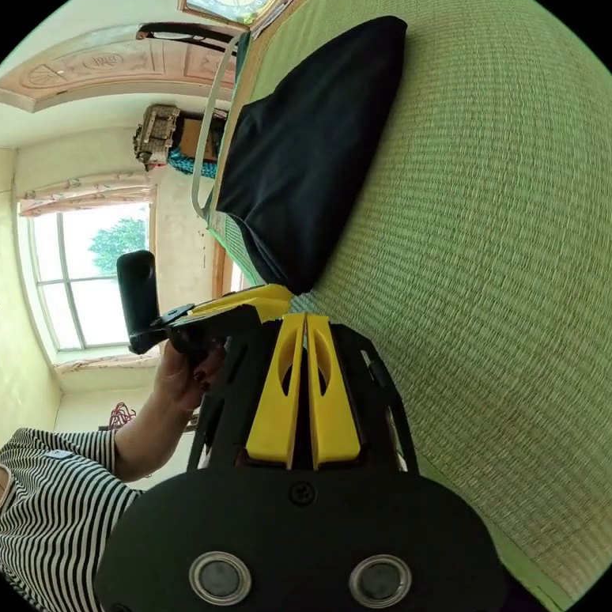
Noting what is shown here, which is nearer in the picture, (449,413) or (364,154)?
(449,413)

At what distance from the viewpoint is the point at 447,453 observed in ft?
0.41

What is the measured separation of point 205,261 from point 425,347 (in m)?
3.38

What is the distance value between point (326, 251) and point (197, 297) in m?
3.44

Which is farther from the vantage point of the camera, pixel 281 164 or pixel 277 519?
pixel 281 164

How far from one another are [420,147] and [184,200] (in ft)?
10.31

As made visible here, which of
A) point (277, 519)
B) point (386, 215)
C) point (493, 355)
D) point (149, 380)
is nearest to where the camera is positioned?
point (277, 519)

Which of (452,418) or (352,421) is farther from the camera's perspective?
(452,418)

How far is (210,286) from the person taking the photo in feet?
10.85

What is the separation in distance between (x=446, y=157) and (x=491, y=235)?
74 mm

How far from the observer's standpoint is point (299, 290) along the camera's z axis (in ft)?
0.90

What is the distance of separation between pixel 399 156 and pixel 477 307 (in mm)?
151

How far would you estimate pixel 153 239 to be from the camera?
2540mm

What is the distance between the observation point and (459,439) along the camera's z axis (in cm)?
11.9

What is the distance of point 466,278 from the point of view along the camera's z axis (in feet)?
0.41

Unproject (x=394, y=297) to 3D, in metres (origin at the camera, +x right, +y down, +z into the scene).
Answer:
(0.075, -0.008, 0.179)

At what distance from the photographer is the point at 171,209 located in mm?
2479

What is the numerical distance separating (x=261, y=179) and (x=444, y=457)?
423 millimetres

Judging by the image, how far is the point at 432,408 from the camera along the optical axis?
0.466 feet

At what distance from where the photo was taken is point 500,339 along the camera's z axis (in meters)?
0.10

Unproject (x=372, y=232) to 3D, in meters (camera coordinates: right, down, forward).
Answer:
(0.063, -0.072, 0.205)

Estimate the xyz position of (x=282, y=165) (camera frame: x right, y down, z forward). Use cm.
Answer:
(-3.3, -20.0, 28.5)

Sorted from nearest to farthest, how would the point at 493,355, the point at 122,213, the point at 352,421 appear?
the point at 352,421
the point at 493,355
the point at 122,213
